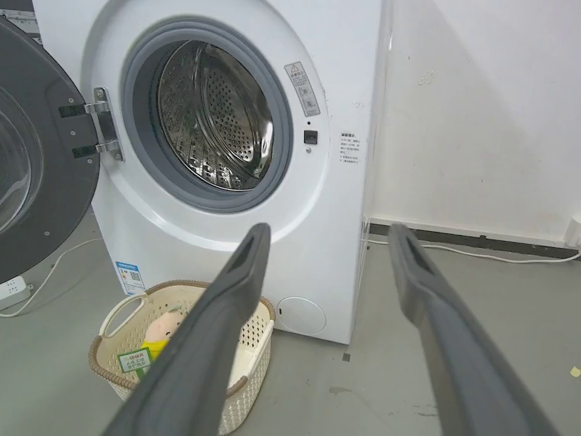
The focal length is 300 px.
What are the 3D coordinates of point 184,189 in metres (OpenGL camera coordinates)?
(-0.217, 0.058, -0.629)

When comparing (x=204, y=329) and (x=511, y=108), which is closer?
(x=204, y=329)

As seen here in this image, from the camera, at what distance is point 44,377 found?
659 mm

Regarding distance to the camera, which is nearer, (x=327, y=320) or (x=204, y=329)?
(x=204, y=329)

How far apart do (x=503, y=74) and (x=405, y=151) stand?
13.11 inches

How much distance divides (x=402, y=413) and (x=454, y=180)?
698 millimetres

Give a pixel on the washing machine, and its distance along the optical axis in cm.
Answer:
[335, 200], 49.5 cm

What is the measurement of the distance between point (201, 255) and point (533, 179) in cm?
98.4

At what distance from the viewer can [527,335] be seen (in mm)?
670

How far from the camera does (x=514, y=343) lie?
655 mm

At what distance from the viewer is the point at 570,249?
34.63 inches

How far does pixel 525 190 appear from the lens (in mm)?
858

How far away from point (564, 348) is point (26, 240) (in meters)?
1.16

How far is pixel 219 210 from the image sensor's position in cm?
61.5

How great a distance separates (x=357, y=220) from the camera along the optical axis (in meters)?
0.50

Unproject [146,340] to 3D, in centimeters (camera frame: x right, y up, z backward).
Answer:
(-26.3, -22.4, -56.3)

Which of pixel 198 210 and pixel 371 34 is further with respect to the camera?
pixel 198 210

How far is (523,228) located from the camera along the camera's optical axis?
2.984 ft
